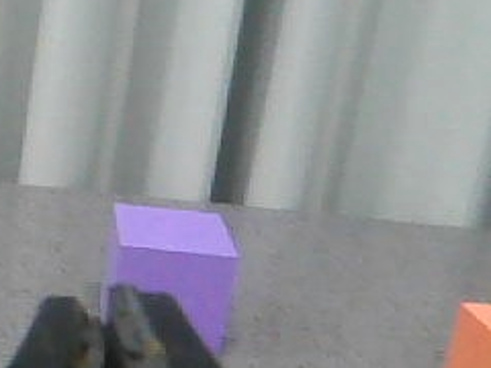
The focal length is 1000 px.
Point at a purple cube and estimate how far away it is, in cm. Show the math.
Pixel: (170, 250)
Opposite edges: (109, 268), (234, 285)
Size in pixels = √((234 - 109)² + (285 - 268)²) = 126 px
Physical size ≈ 6.5 cm
Depth = focal length × physical size / size in pixels = 1000 × 6.5 / 126 = 51.6 cm
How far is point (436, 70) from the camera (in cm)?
76.0
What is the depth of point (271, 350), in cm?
54.2
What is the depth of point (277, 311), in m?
0.59
